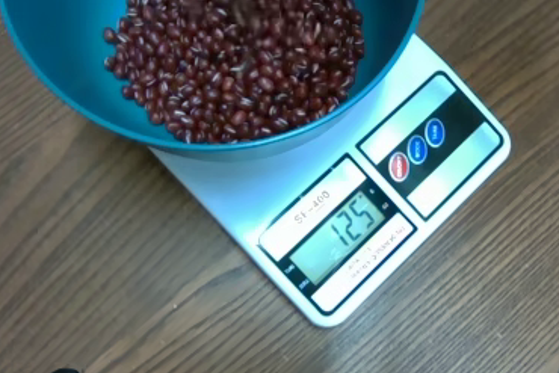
[request] How wide must the gripper open to fit around the display at (346, 230) (mm)?
[reply] 21 mm
[request] Longest visible extent of the display at (346, 230) (mm)?
[reply] 53 mm
